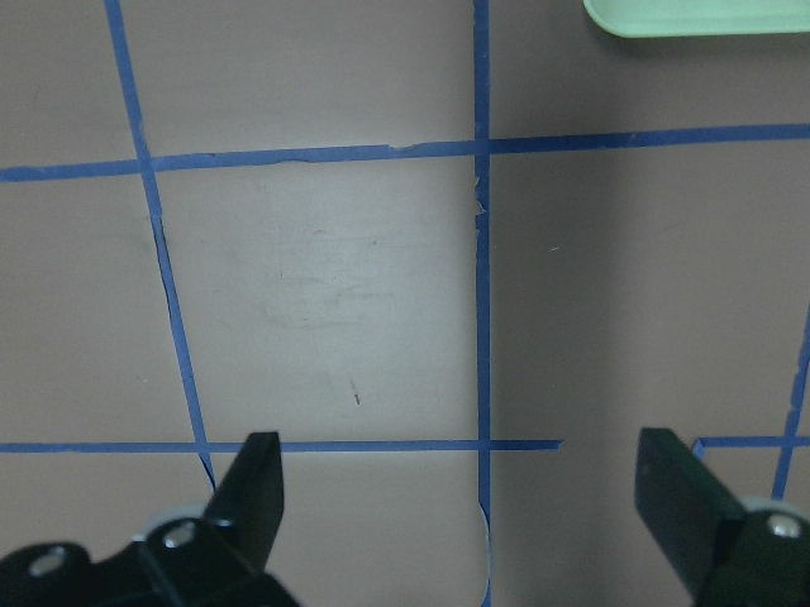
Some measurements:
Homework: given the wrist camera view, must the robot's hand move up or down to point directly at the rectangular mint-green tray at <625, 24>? Up.
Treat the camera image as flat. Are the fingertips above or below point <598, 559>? Above.
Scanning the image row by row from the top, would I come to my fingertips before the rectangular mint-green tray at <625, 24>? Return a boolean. False.
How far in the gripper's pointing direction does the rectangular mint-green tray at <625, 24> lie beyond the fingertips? ~25.2 cm.
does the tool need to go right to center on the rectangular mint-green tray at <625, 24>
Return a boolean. True
